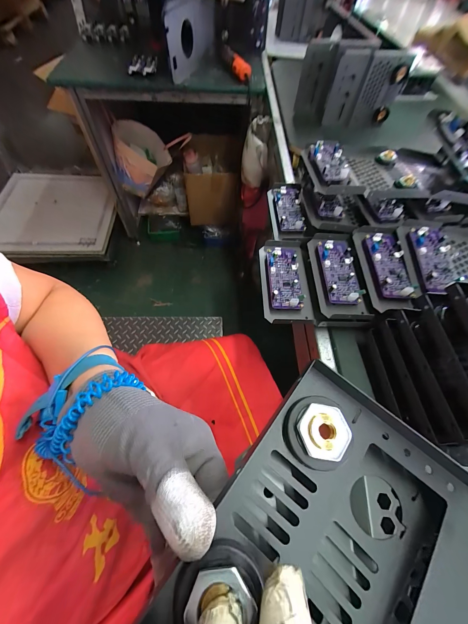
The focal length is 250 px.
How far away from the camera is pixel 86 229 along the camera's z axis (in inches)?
51.67

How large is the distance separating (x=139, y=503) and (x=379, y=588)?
142 mm

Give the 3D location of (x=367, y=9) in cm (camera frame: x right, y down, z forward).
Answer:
(54.3, -122.9, 103.3)

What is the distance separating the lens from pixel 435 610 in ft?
0.402

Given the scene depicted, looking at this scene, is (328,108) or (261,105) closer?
(328,108)

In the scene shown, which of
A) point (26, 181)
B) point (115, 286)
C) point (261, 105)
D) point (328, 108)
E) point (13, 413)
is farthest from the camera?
point (26, 181)

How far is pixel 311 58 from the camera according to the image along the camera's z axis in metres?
0.609

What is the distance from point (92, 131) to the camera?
1023mm

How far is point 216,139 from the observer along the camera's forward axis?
4.033 feet

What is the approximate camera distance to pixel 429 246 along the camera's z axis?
1.245ft

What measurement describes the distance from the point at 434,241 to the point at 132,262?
1.469 m

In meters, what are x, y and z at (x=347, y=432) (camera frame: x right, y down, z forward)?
(0.062, 0.066, 0.139)

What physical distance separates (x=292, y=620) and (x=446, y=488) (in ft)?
0.377

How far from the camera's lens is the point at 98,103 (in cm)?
100.6

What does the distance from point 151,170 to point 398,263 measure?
1161 mm

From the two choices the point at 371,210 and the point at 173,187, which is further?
the point at 173,187

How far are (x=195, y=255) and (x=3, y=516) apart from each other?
55.73 inches

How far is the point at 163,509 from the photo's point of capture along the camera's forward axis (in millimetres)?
117

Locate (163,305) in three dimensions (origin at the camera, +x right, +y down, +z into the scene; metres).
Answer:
(-0.358, -0.033, 1.293)

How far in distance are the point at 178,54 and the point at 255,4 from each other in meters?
0.309

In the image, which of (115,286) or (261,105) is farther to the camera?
(115,286)

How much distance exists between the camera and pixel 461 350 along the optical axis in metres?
0.283

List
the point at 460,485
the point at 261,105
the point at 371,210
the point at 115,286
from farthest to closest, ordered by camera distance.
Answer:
the point at 115,286
the point at 261,105
the point at 371,210
the point at 460,485
